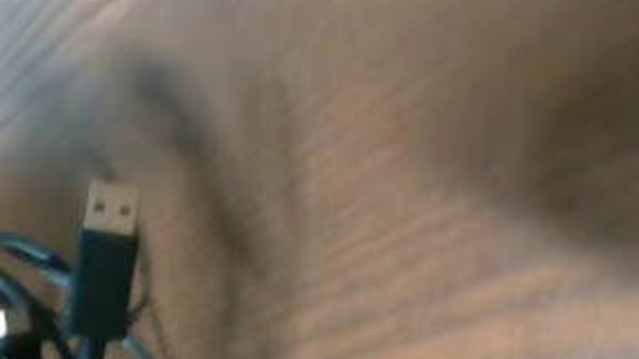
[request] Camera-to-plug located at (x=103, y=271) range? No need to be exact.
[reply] 17 cm
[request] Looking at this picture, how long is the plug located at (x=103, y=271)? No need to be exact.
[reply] 4 cm
